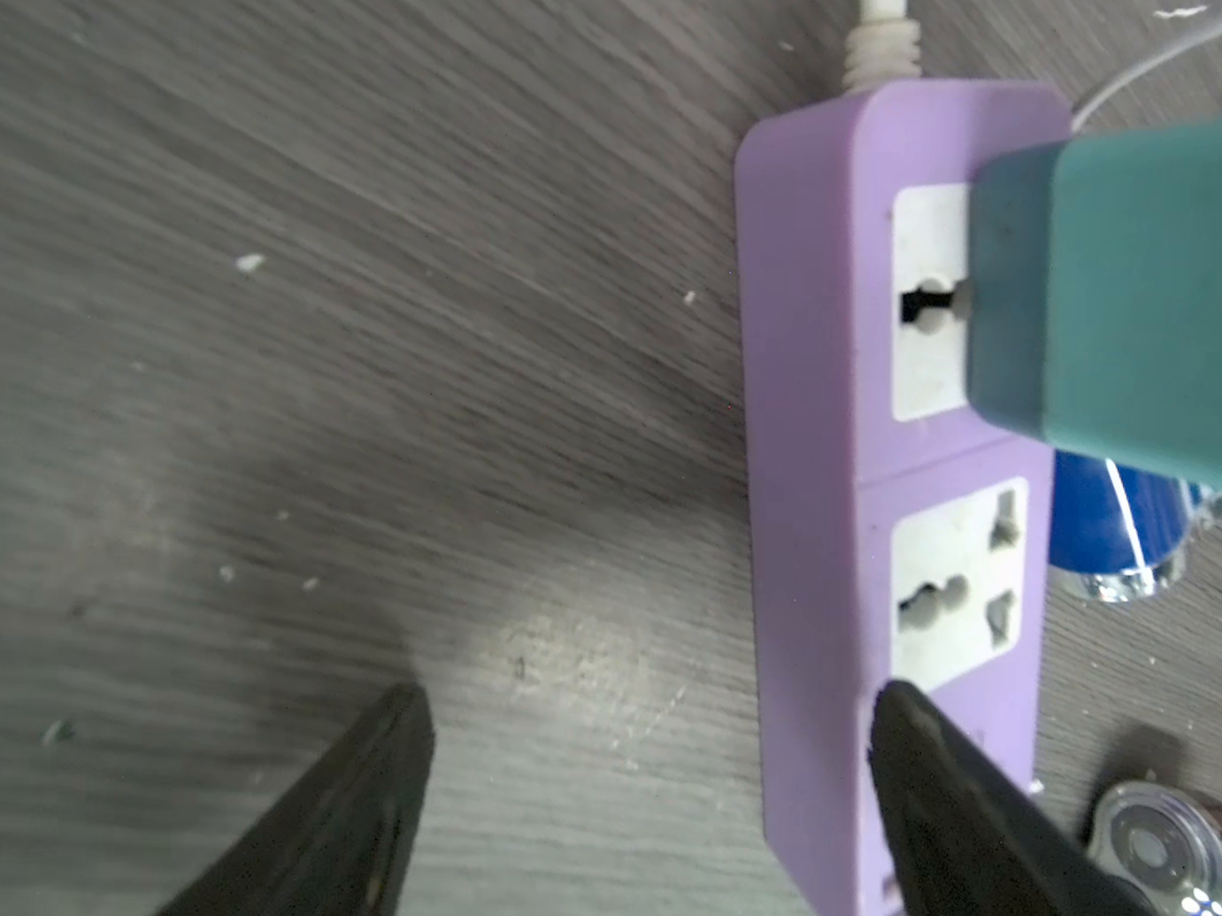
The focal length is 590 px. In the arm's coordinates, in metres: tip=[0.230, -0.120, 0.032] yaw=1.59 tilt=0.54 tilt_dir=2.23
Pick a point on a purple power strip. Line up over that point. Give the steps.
Purple power strip: pixel (803, 441)
Spot straight below the gripper: (598, 656)
Gap right in the picture ~ 0.030 m
Gap up in the picture ~ 0.040 m
Picture right, in the arm's axes = (cos(yaw), sin(yaw)) = (cos(1.59), sin(1.59)) = (-0.019, 1.000)
Picture up, in the arm's axes = (-sin(yaw), cos(yaw)) = (-1.000, -0.019)
Move = gap right * picture right + gap up * picture up = 0.030 * (-0.019, 1.000) + 0.040 * (-1.000, -0.019) = (-0.041, 0.029) m
Target = tip + move = (0.230, -0.120) + (-0.041, 0.029) = (0.189, -0.091) m
Length of the move = sqrt((-0.041)**2 + 0.029**2) = 0.050 m
Lined up before the move (within 0.02 m)? 0.050 >= 0.02, so no
